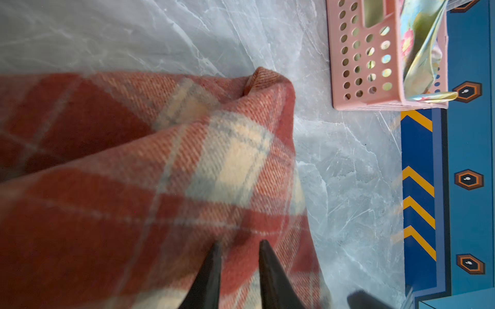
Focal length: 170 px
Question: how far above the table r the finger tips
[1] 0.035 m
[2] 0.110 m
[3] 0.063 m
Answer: [3] 0.063 m

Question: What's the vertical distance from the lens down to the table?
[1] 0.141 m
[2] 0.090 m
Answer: [1] 0.141 m

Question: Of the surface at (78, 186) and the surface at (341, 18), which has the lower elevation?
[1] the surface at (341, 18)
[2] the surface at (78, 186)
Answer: [1] the surface at (341, 18)

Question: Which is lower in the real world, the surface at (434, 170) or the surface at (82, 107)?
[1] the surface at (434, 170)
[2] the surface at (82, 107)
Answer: [2] the surface at (82, 107)

